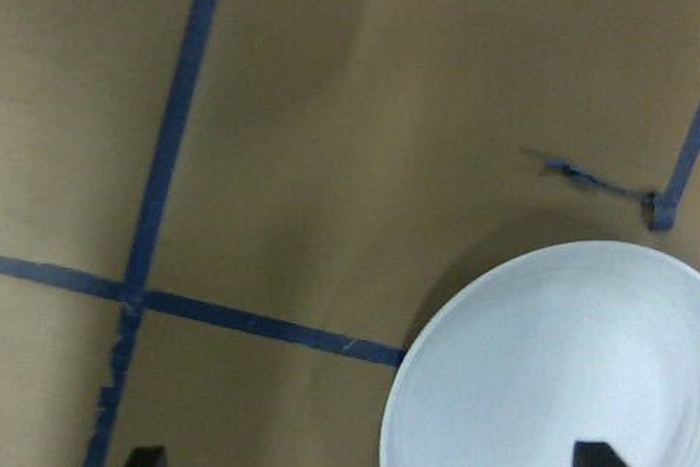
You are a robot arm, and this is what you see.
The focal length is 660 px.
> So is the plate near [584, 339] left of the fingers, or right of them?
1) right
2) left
1
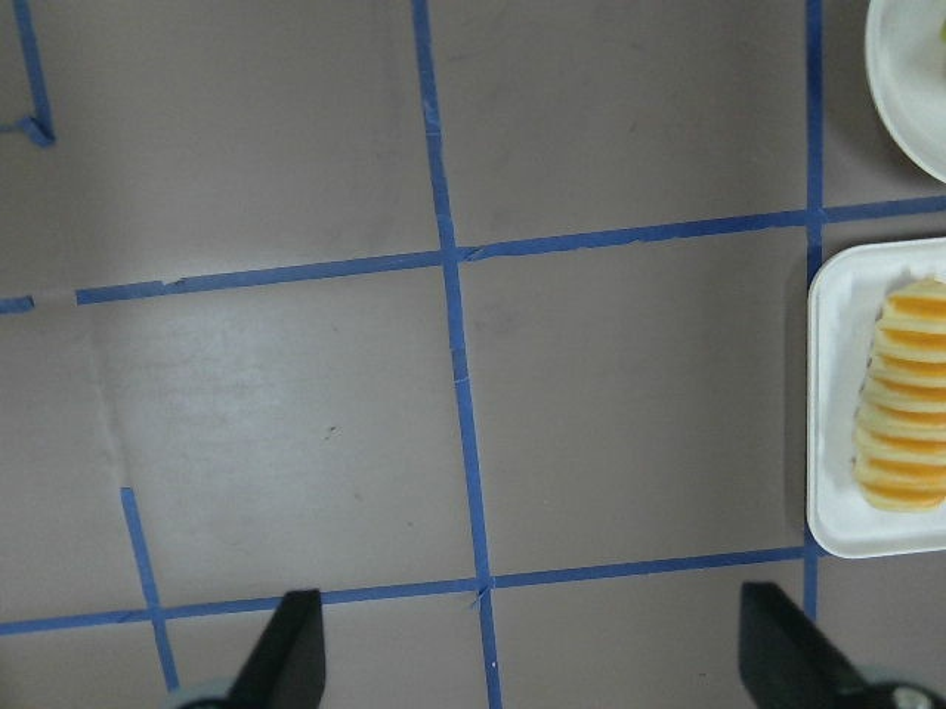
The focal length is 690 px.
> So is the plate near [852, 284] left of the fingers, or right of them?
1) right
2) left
1
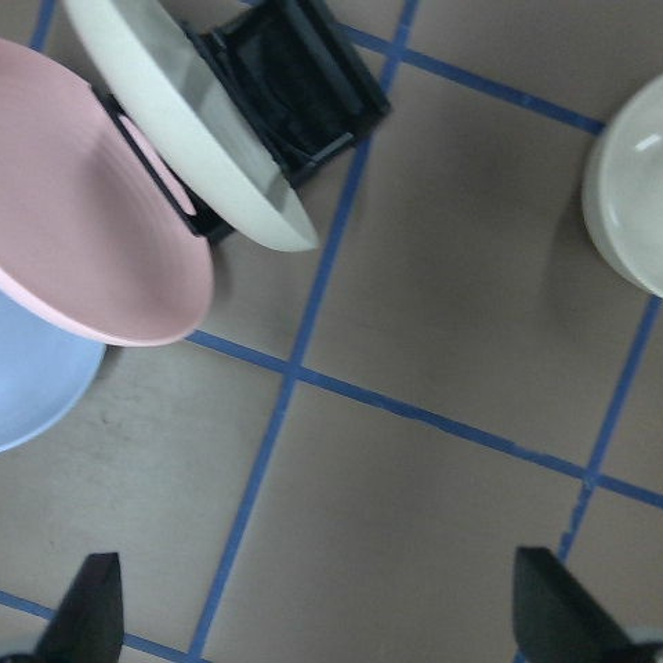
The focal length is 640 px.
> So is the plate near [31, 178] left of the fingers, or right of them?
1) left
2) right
1
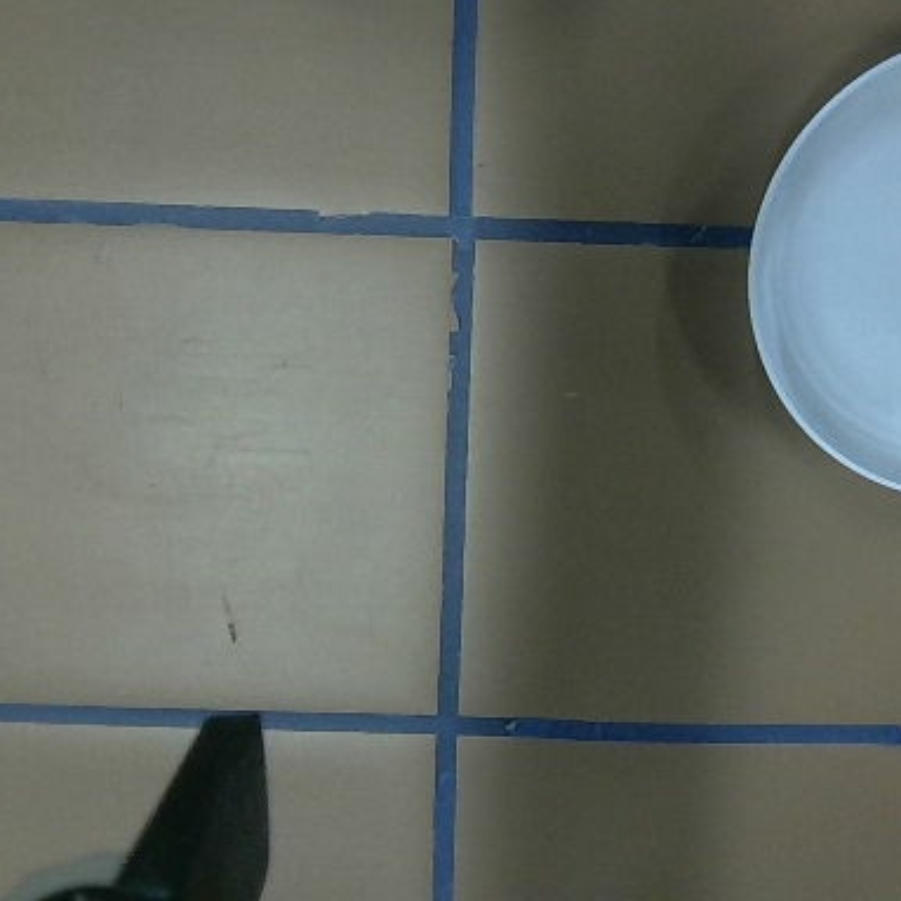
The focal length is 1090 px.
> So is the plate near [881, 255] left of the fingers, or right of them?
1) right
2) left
1
